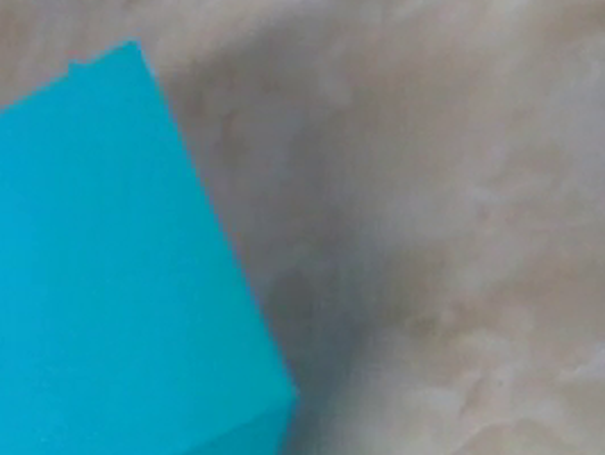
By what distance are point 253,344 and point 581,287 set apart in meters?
0.076

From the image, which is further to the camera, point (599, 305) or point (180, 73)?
point (180, 73)

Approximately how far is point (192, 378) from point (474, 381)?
0.226 feet

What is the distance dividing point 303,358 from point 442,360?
47 mm

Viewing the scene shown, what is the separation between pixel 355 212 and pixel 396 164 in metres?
0.018

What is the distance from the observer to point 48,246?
8.60 inches

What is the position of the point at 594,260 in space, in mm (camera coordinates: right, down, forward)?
(67, 8, 209)

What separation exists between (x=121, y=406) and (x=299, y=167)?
0.105 meters

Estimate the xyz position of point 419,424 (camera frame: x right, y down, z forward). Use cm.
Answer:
(3.0, 5.0, 22.7)

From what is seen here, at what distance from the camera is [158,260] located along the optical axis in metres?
0.212

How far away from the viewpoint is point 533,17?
0.786 ft

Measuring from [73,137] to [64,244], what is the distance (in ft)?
0.087

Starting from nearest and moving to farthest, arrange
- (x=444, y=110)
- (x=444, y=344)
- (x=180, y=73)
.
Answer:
(x=444, y=344) < (x=444, y=110) < (x=180, y=73)

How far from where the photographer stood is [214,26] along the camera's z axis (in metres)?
0.335

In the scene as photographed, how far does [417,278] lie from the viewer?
241 millimetres

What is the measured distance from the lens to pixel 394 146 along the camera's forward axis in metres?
0.260

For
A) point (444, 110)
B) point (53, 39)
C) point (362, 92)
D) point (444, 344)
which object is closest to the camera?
point (444, 344)

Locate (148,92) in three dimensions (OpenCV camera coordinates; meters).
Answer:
(-0.037, -0.033, 0.217)

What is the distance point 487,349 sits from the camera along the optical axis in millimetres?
221

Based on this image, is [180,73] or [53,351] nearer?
[53,351]

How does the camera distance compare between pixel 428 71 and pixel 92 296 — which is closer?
pixel 92 296

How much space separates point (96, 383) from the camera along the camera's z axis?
0.212m

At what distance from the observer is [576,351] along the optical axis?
0.205 meters
